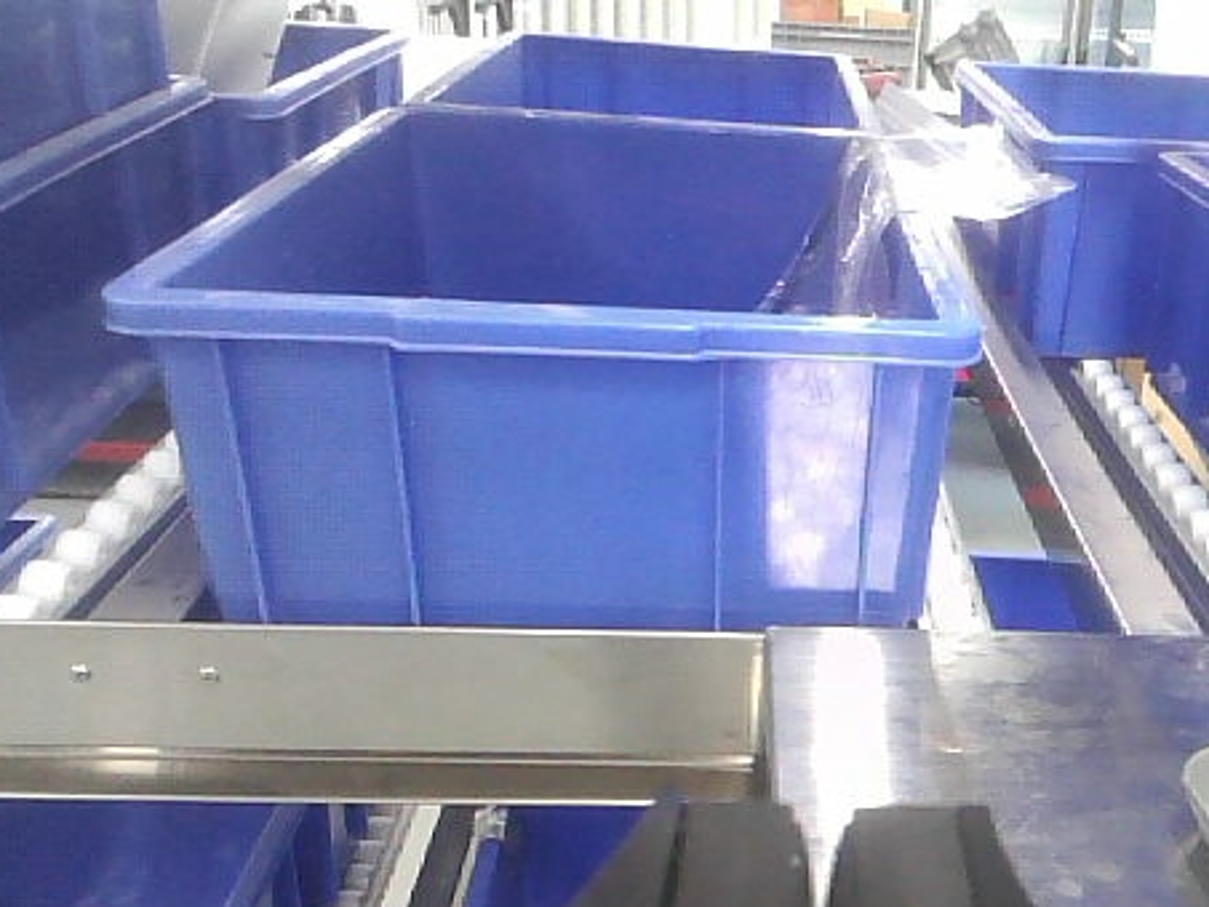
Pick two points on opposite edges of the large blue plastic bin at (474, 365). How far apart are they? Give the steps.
Actual span: about 32.0 cm
Edges: (162, 360), (952, 375)
Span in the image = sqrt((952 - 162)^2 + (375 - 360)^2) = 790 px
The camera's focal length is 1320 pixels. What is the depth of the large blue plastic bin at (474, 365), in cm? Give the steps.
Depth = focal length * actual span / span in the image = 1320 * 32.0 / 790 = 53.5 cm
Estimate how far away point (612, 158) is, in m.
0.915
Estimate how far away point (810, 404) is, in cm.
56.0
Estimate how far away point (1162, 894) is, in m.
0.403
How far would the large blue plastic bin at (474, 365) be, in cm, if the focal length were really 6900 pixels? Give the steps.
Depth = focal length * actual span / span in the image = 6900 * 32.0 / 790 = 279.5 cm
